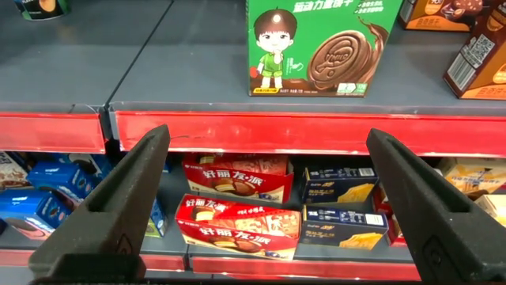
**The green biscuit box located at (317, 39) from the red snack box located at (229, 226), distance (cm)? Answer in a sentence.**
The segment joining the green biscuit box located at (317, 39) and the red snack box located at (229, 226) has a length of 37.2cm.

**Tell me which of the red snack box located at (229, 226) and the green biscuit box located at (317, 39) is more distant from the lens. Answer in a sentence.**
Seen from the camera, of the red snack box located at (229, 226) and the green biscuit box located at (317, 39) the further one is the red snack box.

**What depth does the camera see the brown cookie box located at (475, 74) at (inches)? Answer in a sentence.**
The depth of the brown cookie box located at (475, 74) is 8.6in.

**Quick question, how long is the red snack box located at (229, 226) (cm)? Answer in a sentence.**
The span of the red snack box located at (229, 226) along its longest direction is 23.2cm.

